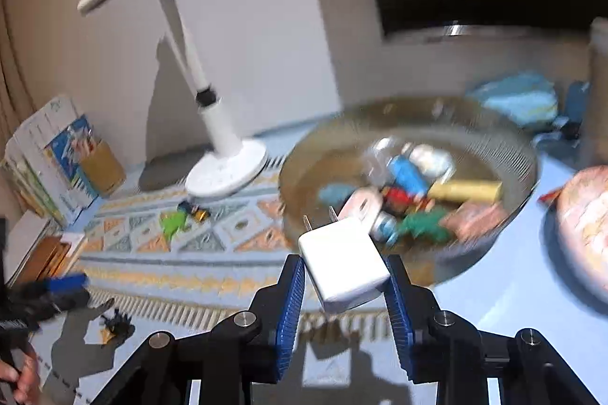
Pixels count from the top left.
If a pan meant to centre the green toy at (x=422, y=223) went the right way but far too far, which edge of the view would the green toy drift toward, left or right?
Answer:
Left
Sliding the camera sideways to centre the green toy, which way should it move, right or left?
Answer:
Right
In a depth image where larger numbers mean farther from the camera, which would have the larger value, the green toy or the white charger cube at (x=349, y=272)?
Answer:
The green toy
